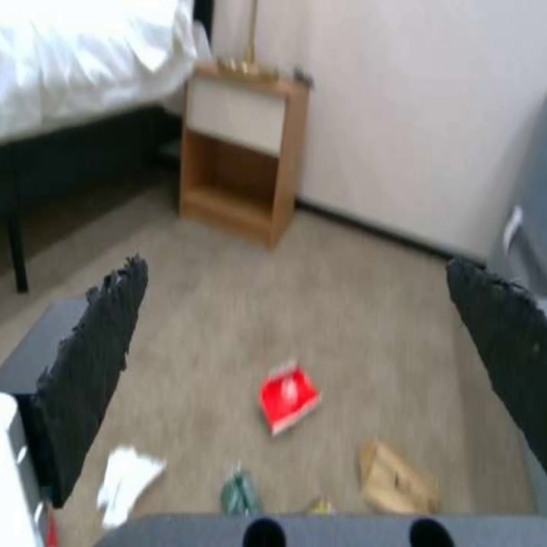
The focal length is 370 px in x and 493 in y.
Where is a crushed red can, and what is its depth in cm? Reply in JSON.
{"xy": [289, 396], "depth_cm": 82.8}
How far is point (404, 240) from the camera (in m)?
1.625
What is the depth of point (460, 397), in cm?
98.6
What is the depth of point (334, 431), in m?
0.826
